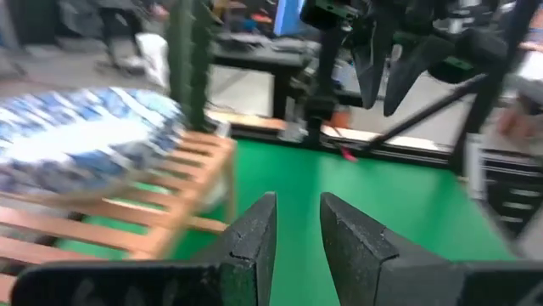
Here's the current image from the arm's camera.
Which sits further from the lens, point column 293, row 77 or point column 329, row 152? point column 293, row 77
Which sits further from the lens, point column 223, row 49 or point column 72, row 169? point column 223, row 49
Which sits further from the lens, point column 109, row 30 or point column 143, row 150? point column 109, row 30
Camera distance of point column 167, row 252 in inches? 9.0 inches
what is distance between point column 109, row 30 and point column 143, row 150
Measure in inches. 228.0 inches
